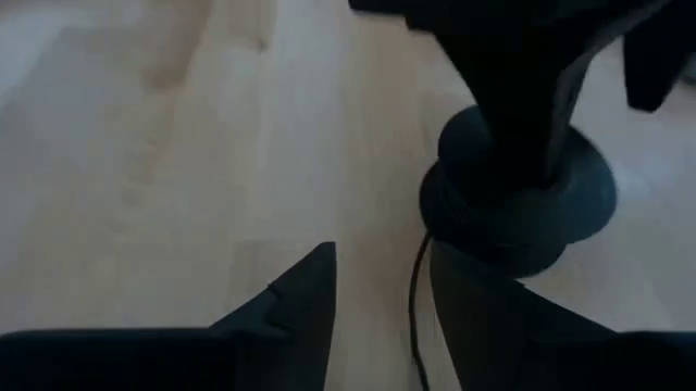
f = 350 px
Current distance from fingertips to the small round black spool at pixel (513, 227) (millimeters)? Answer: 50 millimeters
